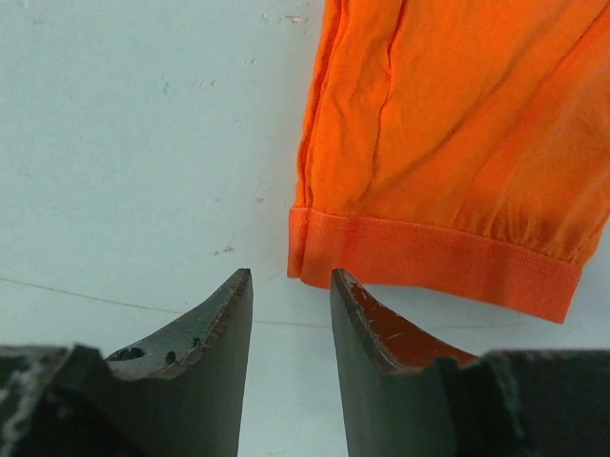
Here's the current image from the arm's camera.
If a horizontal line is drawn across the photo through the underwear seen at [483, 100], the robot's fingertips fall below it.
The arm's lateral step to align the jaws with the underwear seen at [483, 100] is 8.4 cm right.
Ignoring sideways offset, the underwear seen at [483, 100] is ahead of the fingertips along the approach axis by 7.6 cm.
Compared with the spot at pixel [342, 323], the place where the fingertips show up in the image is higher.
